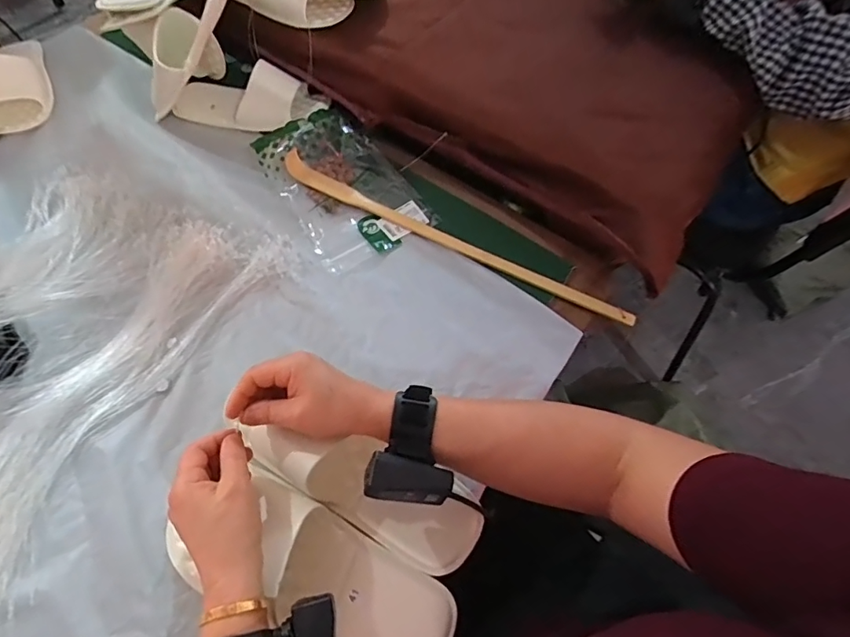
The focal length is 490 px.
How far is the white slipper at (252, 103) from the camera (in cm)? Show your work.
Opposite edges: (172, 112), (326, 105)
Actual span parallel to the image plane ~ 22.5 cm
Span in pixels = sqrt((326 - 172)**2 + (112 - 105)**2) = 154 px
Depth = focal length * actual span / span in pixels = 490 * 22.5 / 154 = 71.6 cm
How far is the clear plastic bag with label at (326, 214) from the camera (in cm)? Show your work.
Opposite edges: (301, 119), (387, 253)
Actual span parallel to the image plane ~ 21.0 cm
Span in pixels = sqrt((387 - 301)**2 + (253 - 119)**2) = 159 px
Depth = focal length * actual span / span in pixels = 490 * 21.0 / 159 = 64.7 cm
